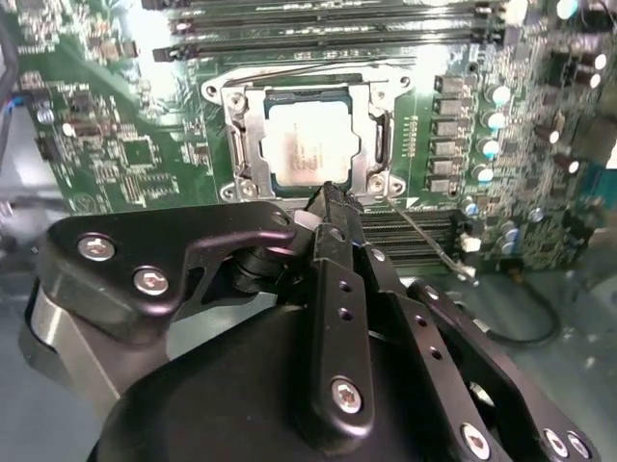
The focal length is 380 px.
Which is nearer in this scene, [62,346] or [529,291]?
[62,346]

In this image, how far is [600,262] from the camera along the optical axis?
20.7 cm

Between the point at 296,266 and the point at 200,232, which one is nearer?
the point at 200,232

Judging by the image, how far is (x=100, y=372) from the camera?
6.2 cm

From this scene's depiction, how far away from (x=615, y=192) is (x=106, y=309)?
237 mm

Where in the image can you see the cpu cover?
(249, 110)

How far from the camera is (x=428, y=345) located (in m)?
0.086

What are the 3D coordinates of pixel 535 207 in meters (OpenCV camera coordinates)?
(0.131, -0.013, 0.218)

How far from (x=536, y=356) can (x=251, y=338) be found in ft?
0.574

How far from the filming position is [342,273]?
3.84 inches

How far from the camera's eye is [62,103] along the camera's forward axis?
19.1 cm

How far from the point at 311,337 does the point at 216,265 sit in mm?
36

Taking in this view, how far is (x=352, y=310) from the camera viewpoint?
84 mm

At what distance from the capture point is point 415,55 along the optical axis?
6.97 inches

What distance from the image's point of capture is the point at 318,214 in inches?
5.80

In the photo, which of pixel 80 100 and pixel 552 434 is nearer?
pixel 552 434

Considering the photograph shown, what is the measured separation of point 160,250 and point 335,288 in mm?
40

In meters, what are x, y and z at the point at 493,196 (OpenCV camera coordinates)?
(0.105, -0.018, 0.214)
